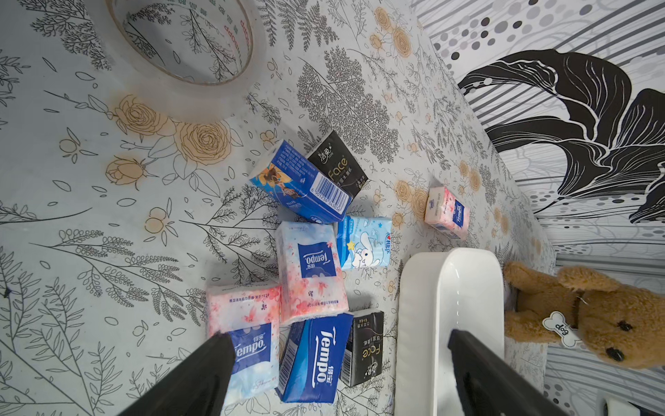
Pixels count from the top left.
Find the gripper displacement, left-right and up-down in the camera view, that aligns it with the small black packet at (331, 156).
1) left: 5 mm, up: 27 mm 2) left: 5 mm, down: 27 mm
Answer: 1)
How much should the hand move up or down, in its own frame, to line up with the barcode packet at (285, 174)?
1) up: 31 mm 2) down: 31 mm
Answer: 1)
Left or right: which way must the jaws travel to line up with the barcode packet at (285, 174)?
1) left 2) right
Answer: 1)
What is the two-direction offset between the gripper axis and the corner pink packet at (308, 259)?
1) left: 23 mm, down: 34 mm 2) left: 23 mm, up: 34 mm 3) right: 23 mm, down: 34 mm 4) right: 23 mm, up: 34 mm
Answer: 1)
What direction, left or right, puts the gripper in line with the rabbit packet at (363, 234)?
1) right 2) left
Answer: 1)
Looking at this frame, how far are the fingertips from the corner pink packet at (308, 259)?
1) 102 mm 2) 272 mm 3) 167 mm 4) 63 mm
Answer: 1)
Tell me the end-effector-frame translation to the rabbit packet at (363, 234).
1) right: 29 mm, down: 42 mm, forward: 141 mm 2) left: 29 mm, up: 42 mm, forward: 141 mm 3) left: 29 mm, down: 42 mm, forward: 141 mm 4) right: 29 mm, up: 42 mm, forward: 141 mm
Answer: 1)
